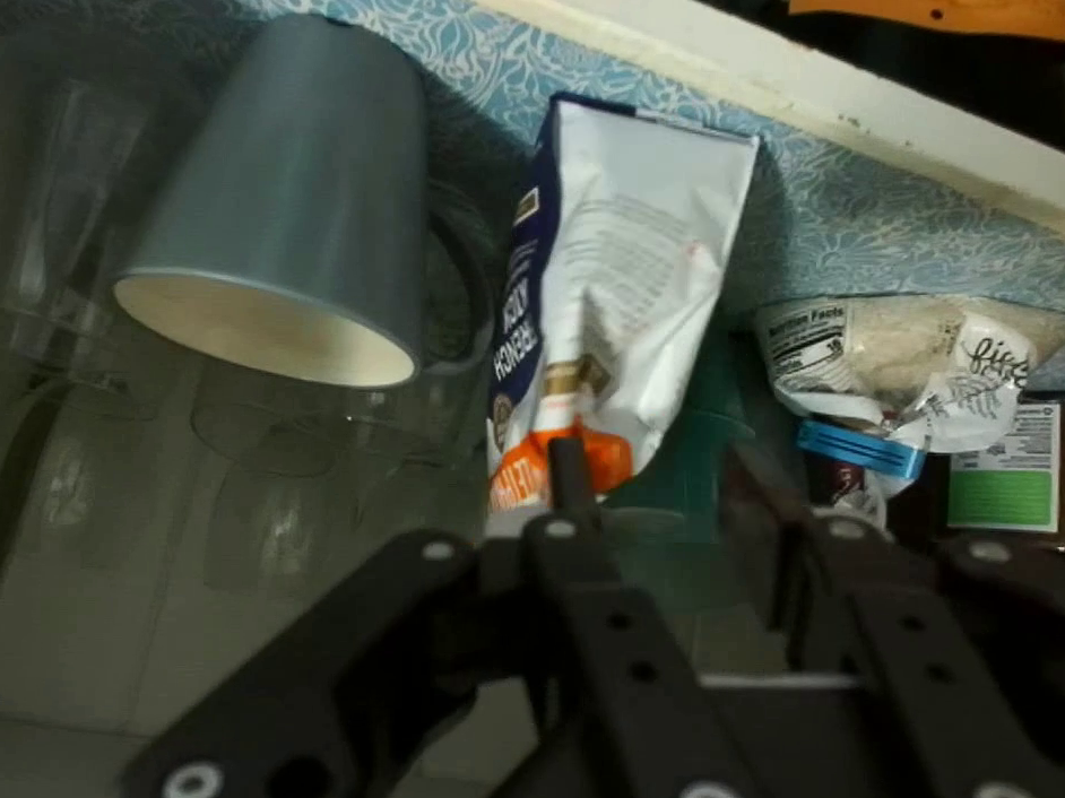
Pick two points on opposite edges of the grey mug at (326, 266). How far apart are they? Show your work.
Actual size ≈ 11.2 cm
Edges: (272, 372), (421, 82)
Size in pixels = √((421 − 272)² + (372 − 82)²) = 326 px
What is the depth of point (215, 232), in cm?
22.9
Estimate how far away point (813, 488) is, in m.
0.412
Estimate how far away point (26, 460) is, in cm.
43.4
